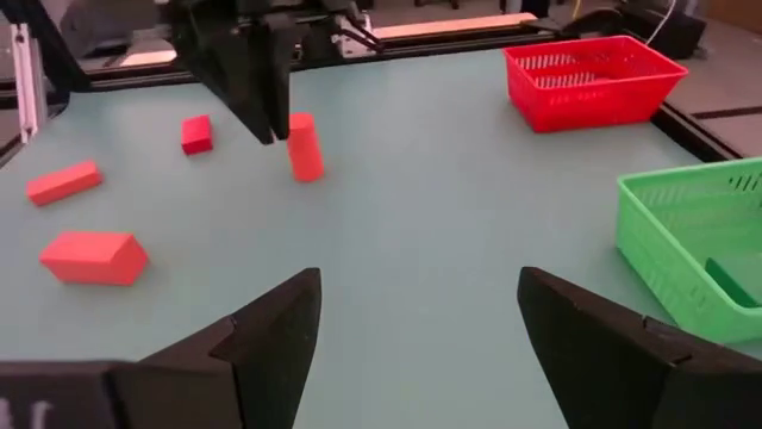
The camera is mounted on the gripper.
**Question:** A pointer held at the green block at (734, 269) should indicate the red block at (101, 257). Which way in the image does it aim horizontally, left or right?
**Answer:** left

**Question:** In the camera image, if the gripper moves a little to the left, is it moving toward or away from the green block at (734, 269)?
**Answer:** away from

